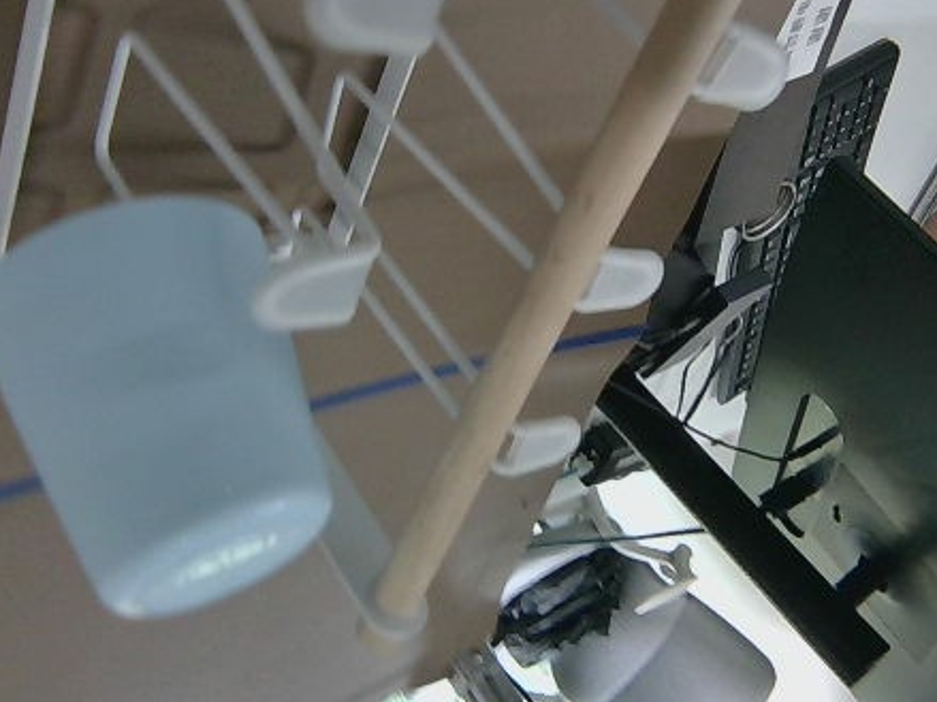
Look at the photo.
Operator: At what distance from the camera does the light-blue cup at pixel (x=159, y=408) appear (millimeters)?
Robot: approximately 226 mm
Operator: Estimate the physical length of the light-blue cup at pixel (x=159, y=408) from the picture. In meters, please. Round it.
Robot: approximately 0.10 m
